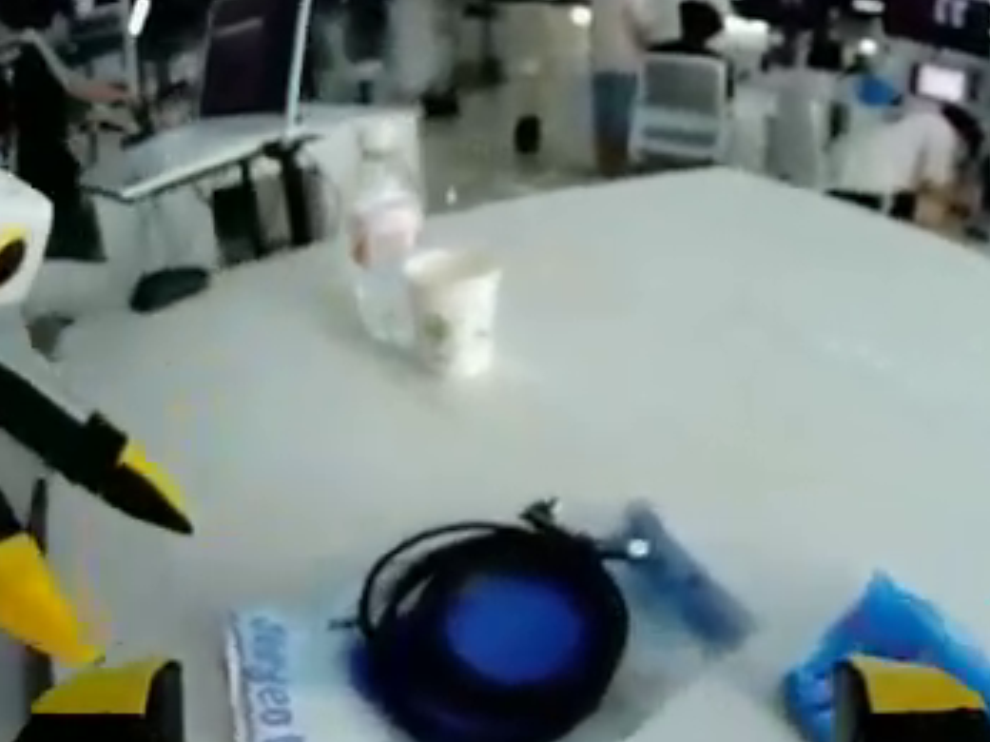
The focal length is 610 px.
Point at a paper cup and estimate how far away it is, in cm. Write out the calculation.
Pixel: (452, 286)
Opposite edges: (412, 312), (495, 312)
Apparent size = 495 - 412 = 83 px
True size: about 5.8 cm
Distance = focal length * true size / apparent size = 610 * 5.8 / 83 = 42.6 cm
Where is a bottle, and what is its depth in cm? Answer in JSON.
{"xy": [383, 218], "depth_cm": 44.6}
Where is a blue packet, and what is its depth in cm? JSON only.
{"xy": [891, 623], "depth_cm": 20.3}
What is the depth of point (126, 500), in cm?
22.5
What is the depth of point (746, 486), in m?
0.334
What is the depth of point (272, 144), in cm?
69.6
